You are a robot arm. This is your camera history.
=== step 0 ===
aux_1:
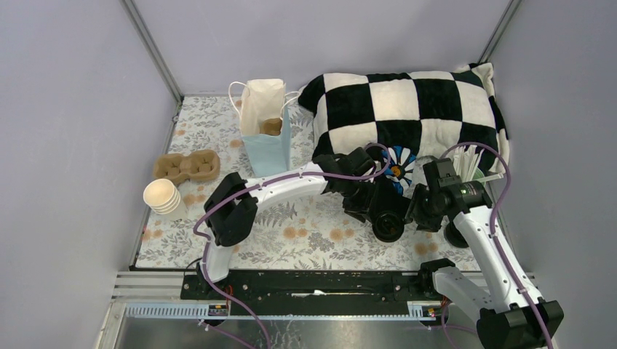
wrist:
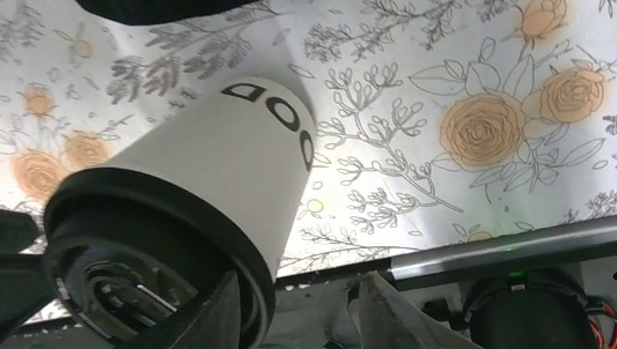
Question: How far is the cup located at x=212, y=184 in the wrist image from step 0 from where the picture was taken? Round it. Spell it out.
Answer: Six inches

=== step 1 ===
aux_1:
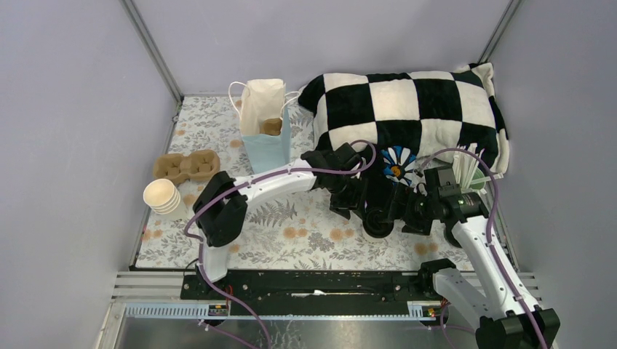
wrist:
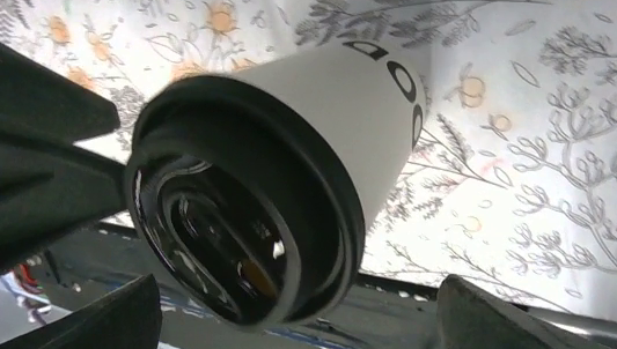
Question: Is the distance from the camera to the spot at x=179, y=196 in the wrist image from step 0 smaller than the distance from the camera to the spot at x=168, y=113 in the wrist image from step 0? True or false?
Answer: True

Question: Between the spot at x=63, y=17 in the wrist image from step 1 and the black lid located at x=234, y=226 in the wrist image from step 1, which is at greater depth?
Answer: The spot at x=63, y=17 in the wrist image from step 1

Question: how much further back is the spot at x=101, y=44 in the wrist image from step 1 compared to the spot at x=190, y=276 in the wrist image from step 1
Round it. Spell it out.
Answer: Seven inches

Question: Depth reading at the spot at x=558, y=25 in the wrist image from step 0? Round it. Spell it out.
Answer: Nine inches

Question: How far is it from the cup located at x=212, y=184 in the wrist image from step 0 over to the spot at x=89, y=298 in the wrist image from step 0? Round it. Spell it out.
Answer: Two inches

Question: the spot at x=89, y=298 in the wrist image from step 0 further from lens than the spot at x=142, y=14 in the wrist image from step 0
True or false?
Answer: False

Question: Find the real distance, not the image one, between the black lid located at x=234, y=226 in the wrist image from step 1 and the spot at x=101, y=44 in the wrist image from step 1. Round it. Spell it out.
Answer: Nine inches

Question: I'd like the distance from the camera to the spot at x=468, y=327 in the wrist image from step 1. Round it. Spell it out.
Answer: Five inches

